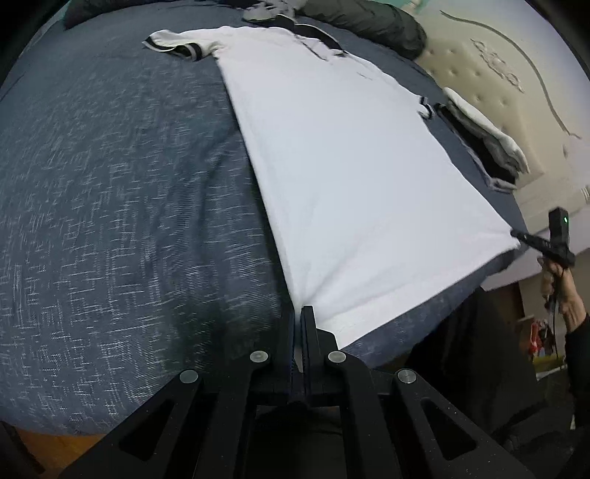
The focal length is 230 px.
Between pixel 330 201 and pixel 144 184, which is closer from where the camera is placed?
pixel 144 184

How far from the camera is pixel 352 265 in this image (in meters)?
0.192

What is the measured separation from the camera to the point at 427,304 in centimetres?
21.8

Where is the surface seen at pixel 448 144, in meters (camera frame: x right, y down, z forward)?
(0.419, -0.289, 0.466)

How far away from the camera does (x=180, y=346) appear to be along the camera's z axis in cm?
12.6

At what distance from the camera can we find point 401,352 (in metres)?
0.190

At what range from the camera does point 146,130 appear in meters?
0.178

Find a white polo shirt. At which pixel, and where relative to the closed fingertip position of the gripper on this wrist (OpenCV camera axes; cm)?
(350, 177), offset (6.2, -11.6, 10.7)

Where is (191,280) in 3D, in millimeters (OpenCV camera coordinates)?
(-70, 21, 144)

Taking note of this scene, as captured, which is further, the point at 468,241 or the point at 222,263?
the point at 468,241

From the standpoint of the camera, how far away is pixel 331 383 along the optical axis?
0.068 meters

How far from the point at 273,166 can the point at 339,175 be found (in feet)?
0.242

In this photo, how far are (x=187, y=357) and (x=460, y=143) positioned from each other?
819 millimetres

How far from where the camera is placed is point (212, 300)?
0.145 m

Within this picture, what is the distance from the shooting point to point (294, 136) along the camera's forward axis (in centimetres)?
23.1

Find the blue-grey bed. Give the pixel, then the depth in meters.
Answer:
(111, 221), 0.133 meters

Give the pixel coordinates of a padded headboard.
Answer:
(497, 73)

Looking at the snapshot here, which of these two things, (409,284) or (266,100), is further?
(266,100)

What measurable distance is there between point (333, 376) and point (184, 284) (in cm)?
11.5

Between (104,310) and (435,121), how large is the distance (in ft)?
2.704
